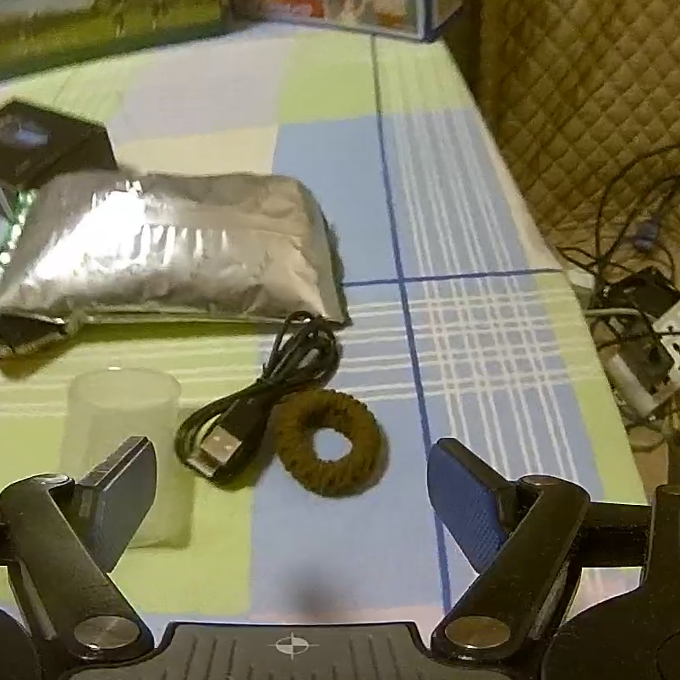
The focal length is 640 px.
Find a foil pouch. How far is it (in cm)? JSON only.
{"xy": [97, 245], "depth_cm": 31.8}
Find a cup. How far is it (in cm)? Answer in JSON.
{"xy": [112, 406], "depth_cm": 29.8}
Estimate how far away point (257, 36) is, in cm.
59.2
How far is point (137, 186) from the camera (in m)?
0.329
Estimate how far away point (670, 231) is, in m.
0.772
